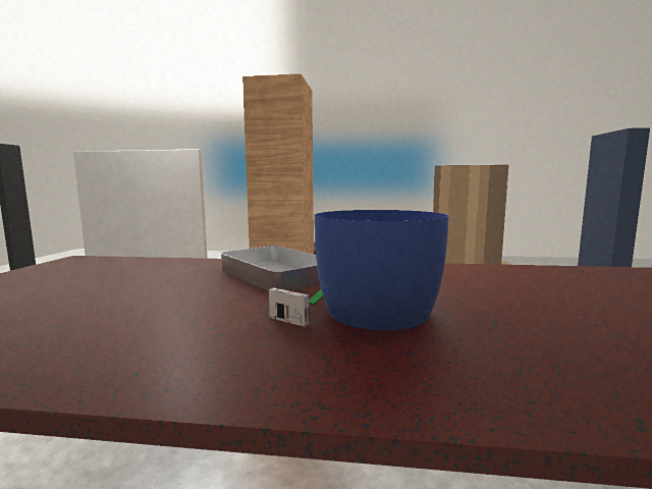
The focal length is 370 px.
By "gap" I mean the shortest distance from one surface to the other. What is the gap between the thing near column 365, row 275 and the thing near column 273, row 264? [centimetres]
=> 10.5
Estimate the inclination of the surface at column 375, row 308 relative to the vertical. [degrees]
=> 14
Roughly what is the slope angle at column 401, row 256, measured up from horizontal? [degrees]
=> 87
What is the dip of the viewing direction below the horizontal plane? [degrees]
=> 9
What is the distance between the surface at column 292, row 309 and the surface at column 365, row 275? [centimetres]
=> 14.8
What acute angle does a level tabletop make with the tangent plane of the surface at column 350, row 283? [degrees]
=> 82
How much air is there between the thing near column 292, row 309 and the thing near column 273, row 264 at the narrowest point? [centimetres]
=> 14.7
